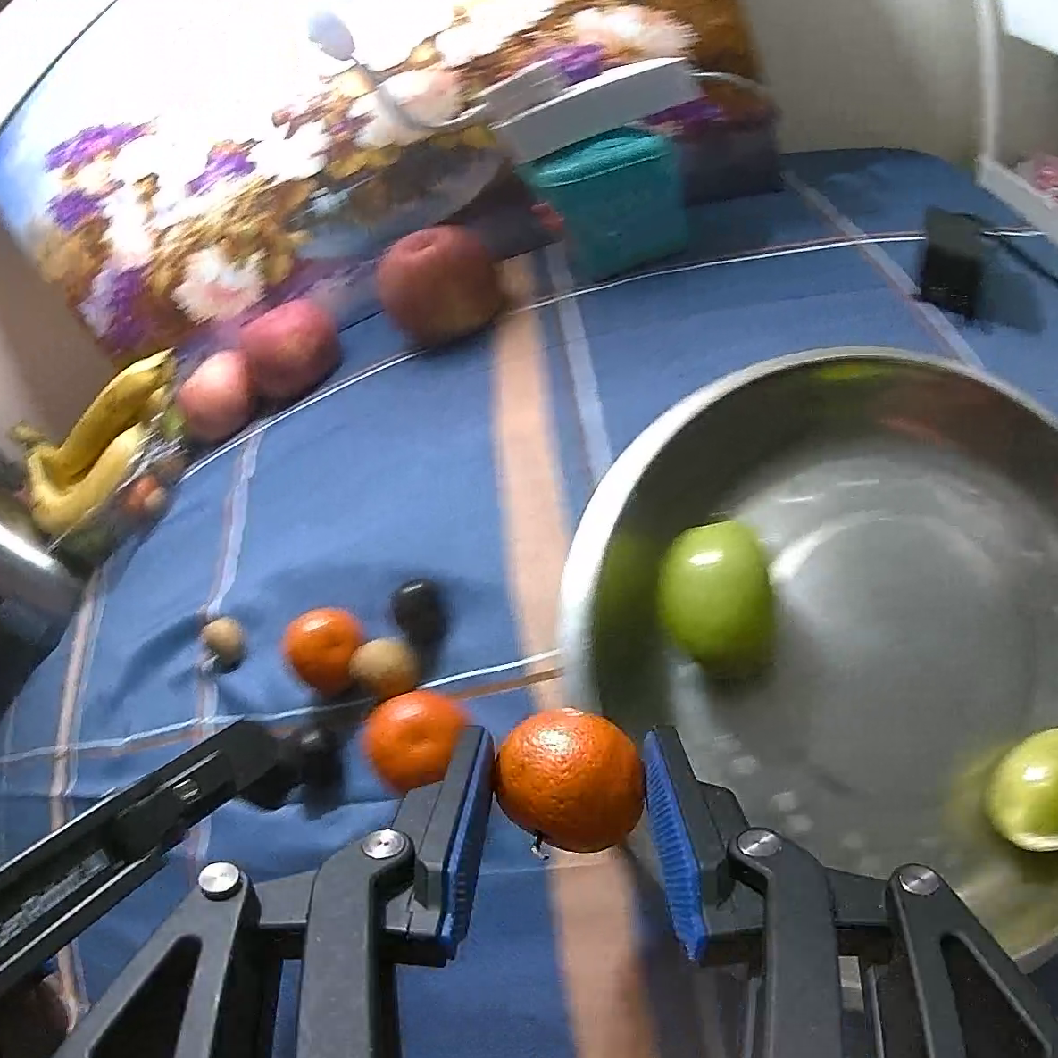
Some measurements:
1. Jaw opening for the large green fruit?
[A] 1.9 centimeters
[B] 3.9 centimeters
[B]
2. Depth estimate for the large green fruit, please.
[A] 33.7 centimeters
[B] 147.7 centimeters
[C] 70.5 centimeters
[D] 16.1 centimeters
[D]
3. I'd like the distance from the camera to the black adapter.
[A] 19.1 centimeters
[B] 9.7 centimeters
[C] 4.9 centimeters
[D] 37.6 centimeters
[A]
